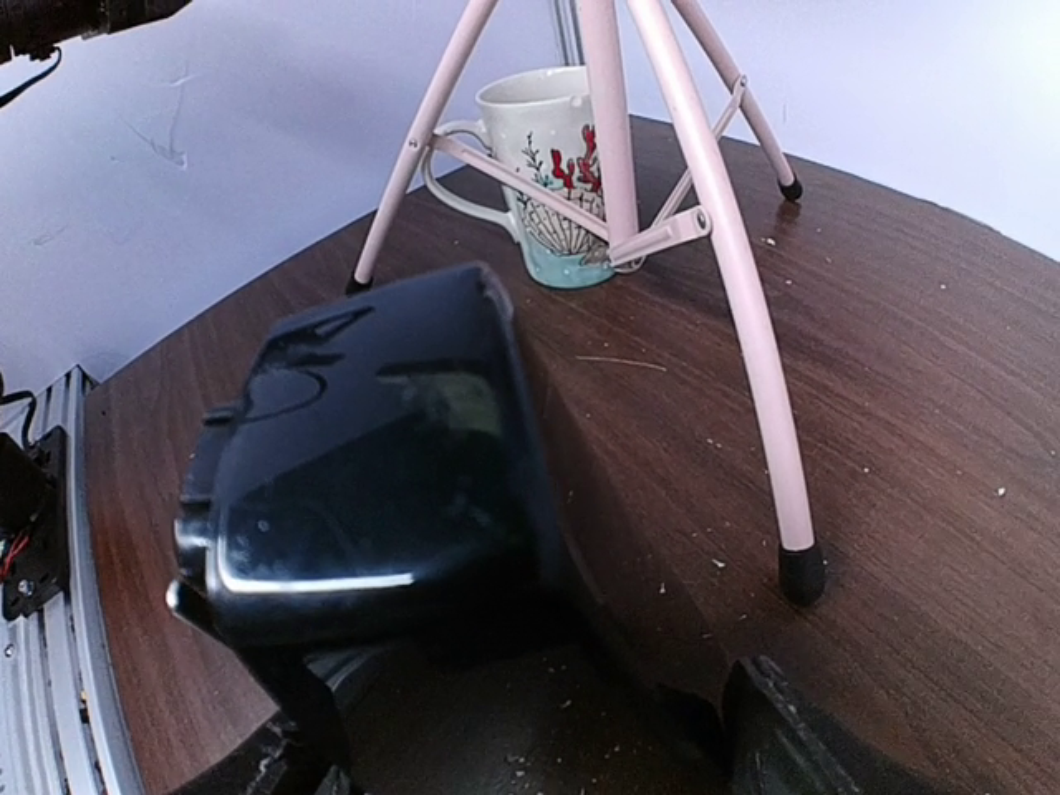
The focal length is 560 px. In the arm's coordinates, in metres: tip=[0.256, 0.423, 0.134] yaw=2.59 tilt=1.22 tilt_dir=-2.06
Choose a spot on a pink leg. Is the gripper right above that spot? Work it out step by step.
Pink leg: at (391, 202)
Where the gripper would land: (546, 696)
Error right in the picture ≈ -0.102 m
Error up in the picture ≈ 0.308 m
Picture right, in the arm's axes = (cos(yaw), sin(yaw)) = (cos(2.59), sin(2.59)) = (-0.852, 0.524)
Picture up, in the arm's axes = (-sin(yaw), cos(yaw)) = (-0.524, -0.852)
Move = error right × picture right + error up × picture up = -0.102 × (-0.852, 0.524) + 0.308 × (-0.524, -0.852) = (-0.074, -0.316) m
Goal = tip + move = (0.256, 0.423) + (-0.074, -0.316) = (0.182, 0.107) m
Distance to move = √((-0.074)² + (-0.316)²) = 0.325 m
Lined up (within 0.02 m)? 0.325 ≥ 0.02, so no
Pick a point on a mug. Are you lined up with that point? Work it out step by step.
Mug: at (535, 128)
Where the gripper would land: (546, 696)
Error right in the picture ≈ 0.000 m
Error up in the picture ≈ 0.295 m
Picture right, in the arm's axes = (cos(yaw), sin(yaw)) = (cos(2.59), sin(2.59)) = (-0.852, 0.524)
Picture up, in the arm's axes = (-sin(yaw), cos(yaw)) = (-0.524, -0.852)
Move = error right × picture right + error up × picture up = 0.000 × (-0.852, 0.524) + 0.295 × (-0.524, -0.852) = (-0.155, -0.251) m
Goal = tip + move = (0.256, 0.423) + (-0.155, -0.251) = (0.101, 0.172) m
Distance to move = √((-0.155)² + (-0.251)²) = 0.295 m
Lined up (within 0.02 m)? 0.295 ≥ 0.02, so no
